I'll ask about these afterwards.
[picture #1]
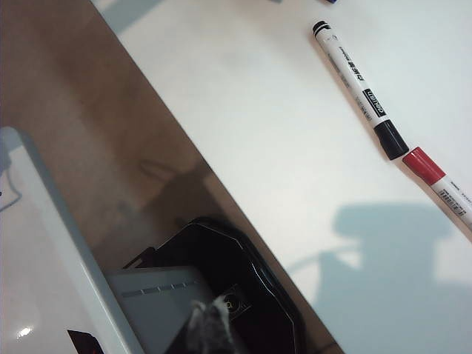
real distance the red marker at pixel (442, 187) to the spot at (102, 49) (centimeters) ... 151.4
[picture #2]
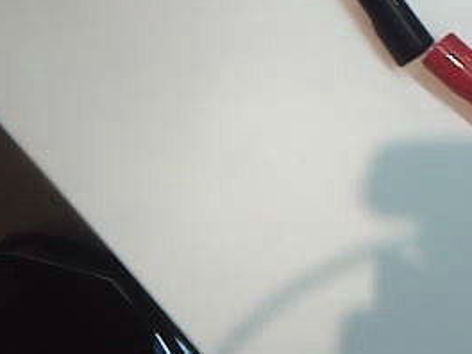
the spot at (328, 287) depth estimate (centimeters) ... 31.4
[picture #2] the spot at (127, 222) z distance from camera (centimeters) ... 32.9
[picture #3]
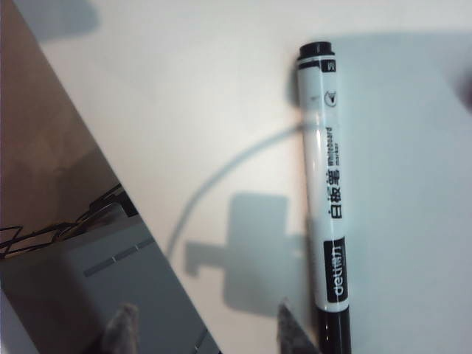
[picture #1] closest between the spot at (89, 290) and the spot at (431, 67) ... spot at (431, 67)
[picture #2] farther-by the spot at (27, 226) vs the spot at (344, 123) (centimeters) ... 85.4
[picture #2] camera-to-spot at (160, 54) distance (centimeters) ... 32.9
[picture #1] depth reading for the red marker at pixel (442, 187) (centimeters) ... 26.5
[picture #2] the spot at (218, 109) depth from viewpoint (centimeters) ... 32.4
